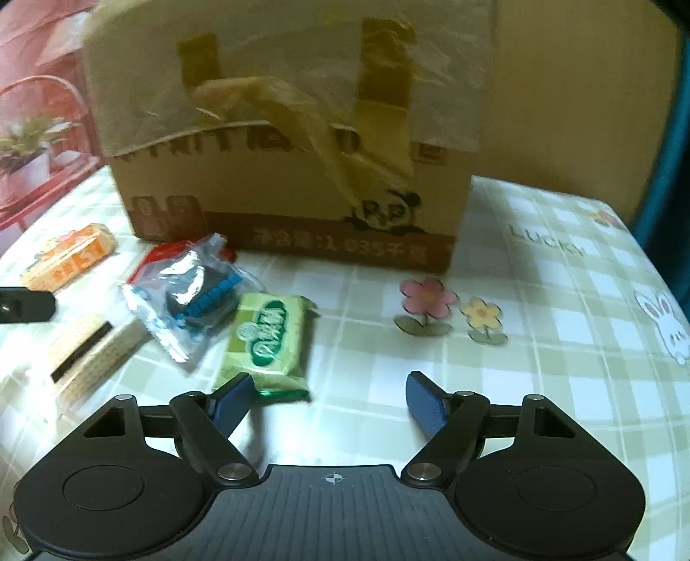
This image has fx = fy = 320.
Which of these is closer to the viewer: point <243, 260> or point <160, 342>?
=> point <160, 342>
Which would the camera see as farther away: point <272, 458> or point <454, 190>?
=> point <454, 190>
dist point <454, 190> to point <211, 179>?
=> 16.8 cm
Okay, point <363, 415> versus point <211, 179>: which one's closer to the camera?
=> point <363, 415>
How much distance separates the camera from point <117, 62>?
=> 14.4 cm
